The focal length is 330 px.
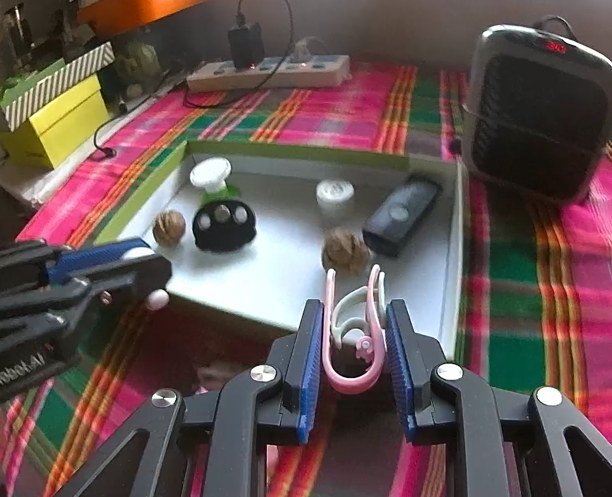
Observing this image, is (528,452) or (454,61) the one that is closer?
(528,452)

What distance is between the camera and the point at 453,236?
0.620 feet

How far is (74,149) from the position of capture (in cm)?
42.6

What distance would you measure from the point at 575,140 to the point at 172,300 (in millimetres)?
283

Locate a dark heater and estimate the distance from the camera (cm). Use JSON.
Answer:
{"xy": [542, 114], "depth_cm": 16.8}

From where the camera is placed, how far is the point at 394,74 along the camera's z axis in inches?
16.59

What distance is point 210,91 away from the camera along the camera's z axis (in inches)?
18.23

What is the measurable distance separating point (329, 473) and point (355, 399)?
42 mm

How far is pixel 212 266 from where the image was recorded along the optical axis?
22.6 centimetres

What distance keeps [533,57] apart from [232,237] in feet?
0.791

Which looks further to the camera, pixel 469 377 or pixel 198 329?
pixel 198 329

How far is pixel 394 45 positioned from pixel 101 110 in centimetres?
51.4

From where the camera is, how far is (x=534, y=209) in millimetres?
216

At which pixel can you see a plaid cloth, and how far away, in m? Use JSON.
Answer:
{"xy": [542, 296], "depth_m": 0.170}

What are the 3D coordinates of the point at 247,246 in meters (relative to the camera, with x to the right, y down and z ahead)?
(-0.042, -0.001, 0.234)

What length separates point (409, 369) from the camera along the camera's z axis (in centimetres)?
7.9

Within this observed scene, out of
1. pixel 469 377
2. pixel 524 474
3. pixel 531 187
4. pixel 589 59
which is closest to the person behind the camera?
pixel 524 474

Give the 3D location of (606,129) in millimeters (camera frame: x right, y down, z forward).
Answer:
(201, -79, 142)

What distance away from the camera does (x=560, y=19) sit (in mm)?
152
